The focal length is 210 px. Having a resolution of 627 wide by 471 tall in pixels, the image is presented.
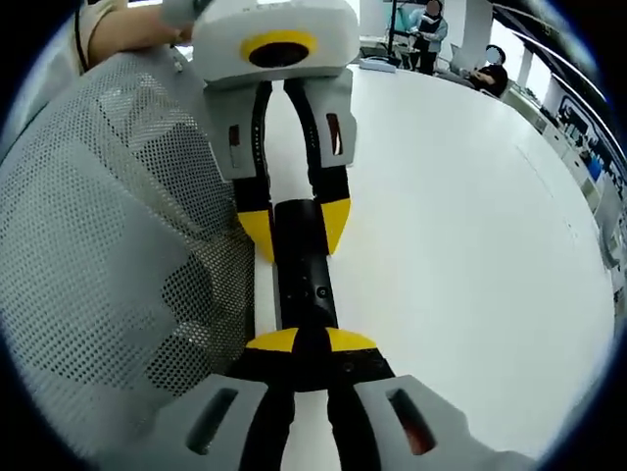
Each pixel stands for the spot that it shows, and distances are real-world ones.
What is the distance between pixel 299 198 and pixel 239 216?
0.256 feet

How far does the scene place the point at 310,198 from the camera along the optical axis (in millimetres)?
200

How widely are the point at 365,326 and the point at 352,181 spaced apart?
144 millimetres

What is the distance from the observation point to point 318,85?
0.336 ft

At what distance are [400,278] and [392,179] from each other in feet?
0.374

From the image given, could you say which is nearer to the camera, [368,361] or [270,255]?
[368,361]

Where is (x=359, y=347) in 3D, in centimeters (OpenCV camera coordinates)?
(2.1, 5.1, 8.2)

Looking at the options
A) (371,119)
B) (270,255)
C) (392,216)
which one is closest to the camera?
(270,255)

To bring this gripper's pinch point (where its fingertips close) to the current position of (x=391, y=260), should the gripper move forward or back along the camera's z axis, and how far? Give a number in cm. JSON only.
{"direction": "forward", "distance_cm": 3.5}

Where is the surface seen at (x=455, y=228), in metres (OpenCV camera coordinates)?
(0.147, -0.007, 0.175)

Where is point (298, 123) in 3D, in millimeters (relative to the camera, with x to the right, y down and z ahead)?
(-21, -171, 282)

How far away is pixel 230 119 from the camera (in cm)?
10.6

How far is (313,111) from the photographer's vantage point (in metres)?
0.112

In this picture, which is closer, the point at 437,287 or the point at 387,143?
the point at 437,287

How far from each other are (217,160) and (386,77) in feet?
1.924

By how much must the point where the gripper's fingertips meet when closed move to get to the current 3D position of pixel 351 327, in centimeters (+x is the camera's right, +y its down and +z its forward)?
(1.7, 1.2, 1.0)

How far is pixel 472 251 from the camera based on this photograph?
0.160 meters

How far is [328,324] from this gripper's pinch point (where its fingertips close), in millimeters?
7

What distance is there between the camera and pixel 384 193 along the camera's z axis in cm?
20.0

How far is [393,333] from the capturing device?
132 millimetres

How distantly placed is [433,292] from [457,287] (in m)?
0.027

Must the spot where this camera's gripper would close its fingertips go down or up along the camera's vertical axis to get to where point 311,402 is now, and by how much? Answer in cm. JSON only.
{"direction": "down", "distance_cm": 6.2}

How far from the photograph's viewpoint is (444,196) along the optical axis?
0.196m

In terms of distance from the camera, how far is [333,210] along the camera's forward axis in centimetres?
14.1

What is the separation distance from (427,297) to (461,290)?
3.9 cm

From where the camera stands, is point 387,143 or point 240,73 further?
point 387,143

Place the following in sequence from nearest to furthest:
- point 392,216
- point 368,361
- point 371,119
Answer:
point 368,361 → point 392,216 → point 371,119
